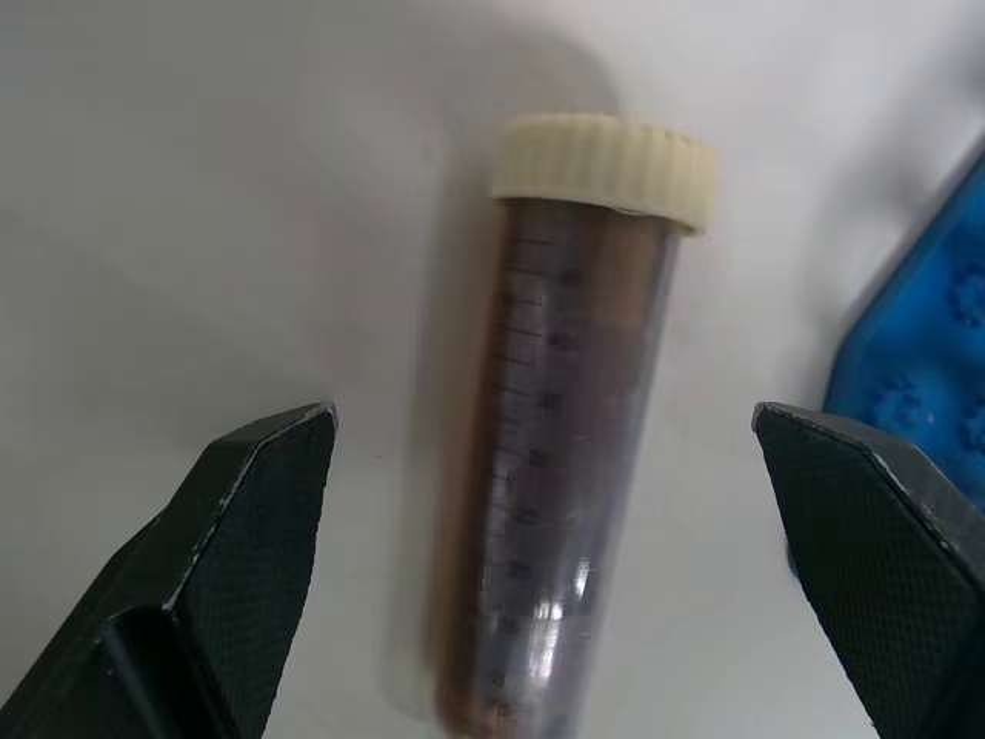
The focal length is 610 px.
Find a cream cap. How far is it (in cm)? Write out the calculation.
Pixel: (601, 160)
Edges: (600, 205), (614, 119)
Apparent size = √((614 − 600)² + (205 − 119)²) = 87 px
Real size ≈ 1.3 cm
Distance = focal length × real size / apparent size = 610 × 1.3 / 87 = 9.1 cm
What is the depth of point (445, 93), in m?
0.101
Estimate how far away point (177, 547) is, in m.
0.061
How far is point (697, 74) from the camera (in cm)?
11.5
